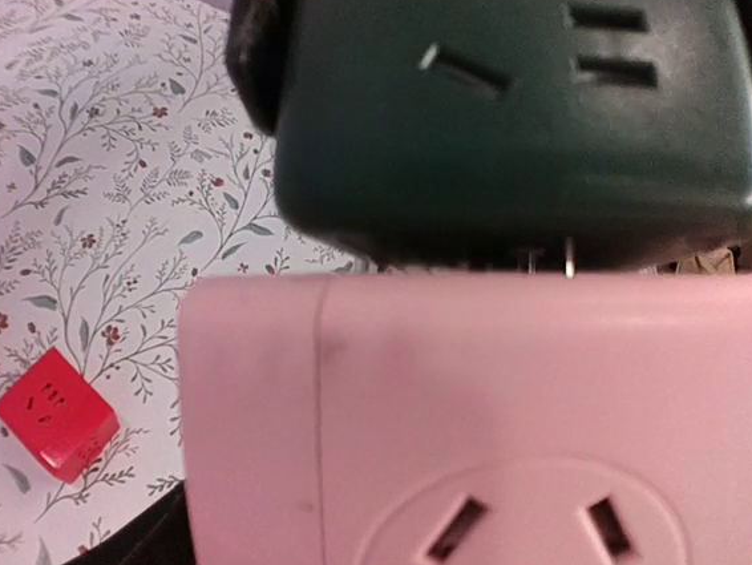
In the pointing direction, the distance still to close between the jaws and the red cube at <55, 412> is 3.5 inches.
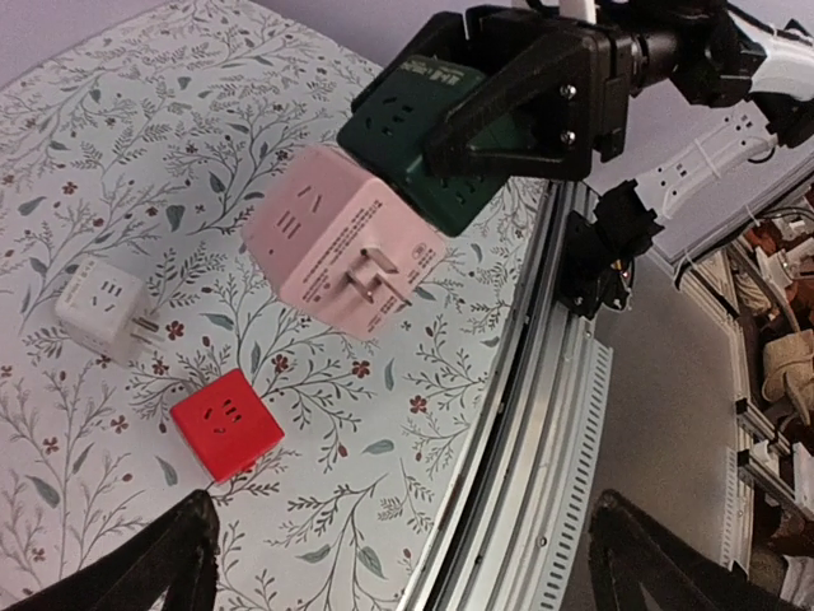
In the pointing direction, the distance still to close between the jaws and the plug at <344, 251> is 3.7 inches.
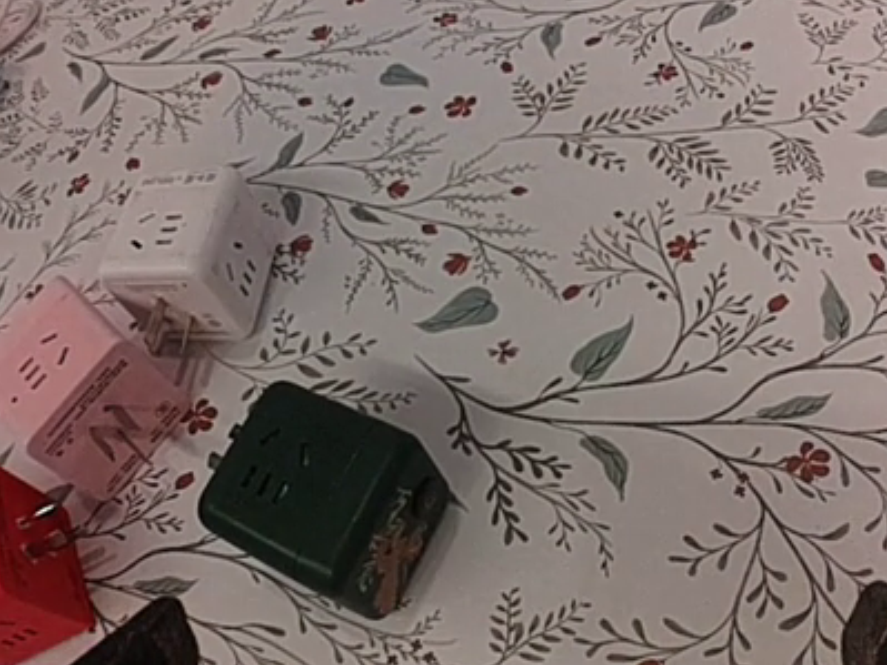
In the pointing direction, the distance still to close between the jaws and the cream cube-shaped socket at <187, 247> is 7.7 inches.
